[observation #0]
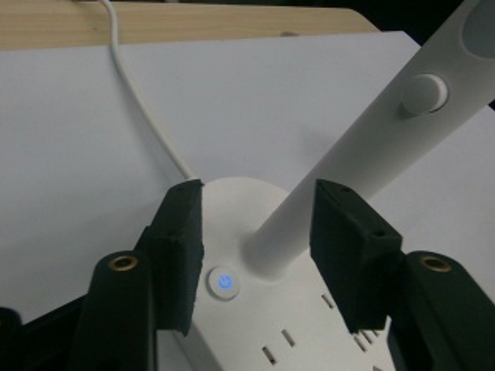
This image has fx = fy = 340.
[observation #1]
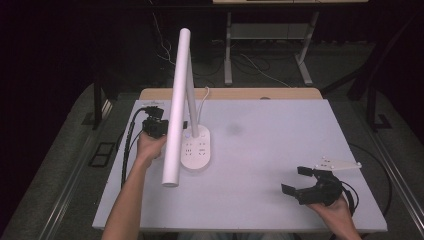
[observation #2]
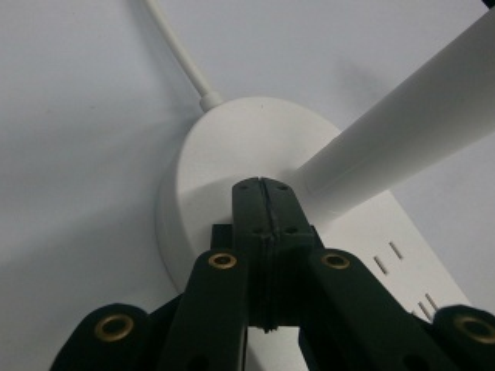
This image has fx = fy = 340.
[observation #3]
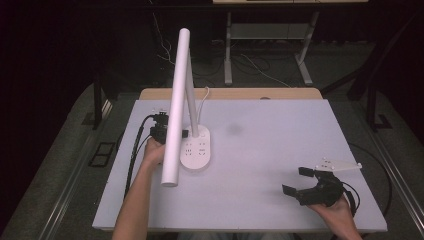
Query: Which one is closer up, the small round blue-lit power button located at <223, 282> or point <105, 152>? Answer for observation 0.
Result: The small round blue-lit power button located at <223, 282>
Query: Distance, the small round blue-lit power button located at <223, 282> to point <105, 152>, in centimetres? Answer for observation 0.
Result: 11.4 cm
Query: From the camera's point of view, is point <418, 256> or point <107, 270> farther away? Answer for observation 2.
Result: Point <418, 256>
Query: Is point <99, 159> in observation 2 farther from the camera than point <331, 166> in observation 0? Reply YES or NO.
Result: YES
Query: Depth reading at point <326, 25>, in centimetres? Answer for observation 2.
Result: 26.3 cm
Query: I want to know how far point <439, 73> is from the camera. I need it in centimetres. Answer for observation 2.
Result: 7.5 cm
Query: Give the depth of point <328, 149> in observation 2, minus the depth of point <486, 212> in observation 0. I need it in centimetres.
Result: -24.4 cm
